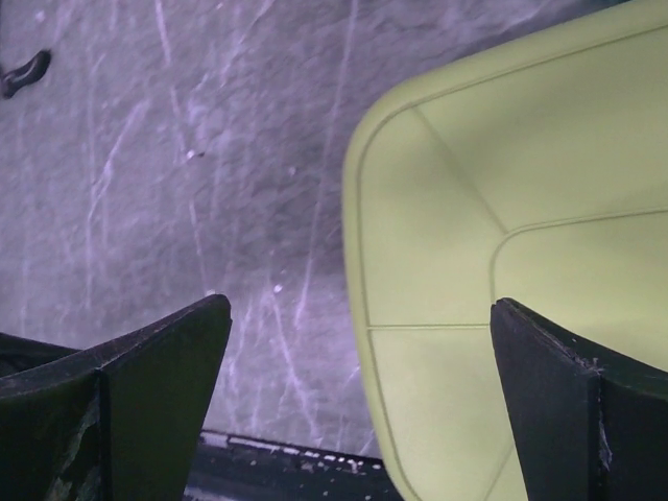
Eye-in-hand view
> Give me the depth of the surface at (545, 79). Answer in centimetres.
16.9
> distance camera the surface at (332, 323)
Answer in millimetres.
345
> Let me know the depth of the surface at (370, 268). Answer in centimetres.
22.7
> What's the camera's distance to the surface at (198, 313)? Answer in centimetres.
12.8
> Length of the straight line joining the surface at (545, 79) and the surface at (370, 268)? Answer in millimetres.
115
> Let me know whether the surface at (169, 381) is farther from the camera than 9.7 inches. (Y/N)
N.
